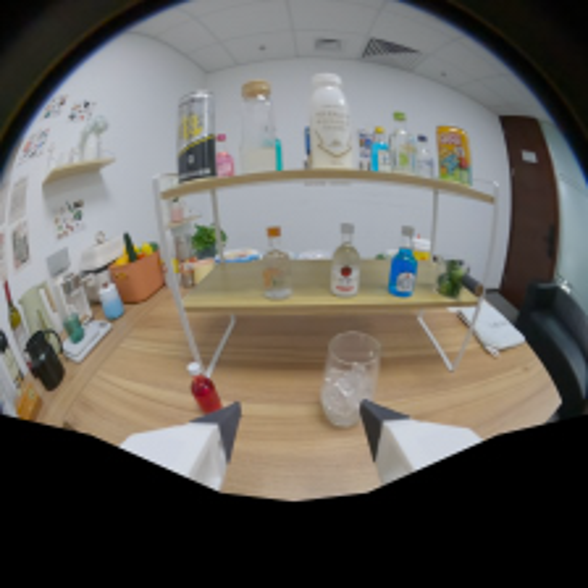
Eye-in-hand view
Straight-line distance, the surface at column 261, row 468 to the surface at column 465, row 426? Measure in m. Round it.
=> ~0.32 meters
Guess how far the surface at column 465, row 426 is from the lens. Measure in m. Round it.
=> ~0.24 meters
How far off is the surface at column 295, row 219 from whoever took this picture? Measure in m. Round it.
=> ~2.01 meters
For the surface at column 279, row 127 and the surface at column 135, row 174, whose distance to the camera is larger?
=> the surface at column 279, row 127
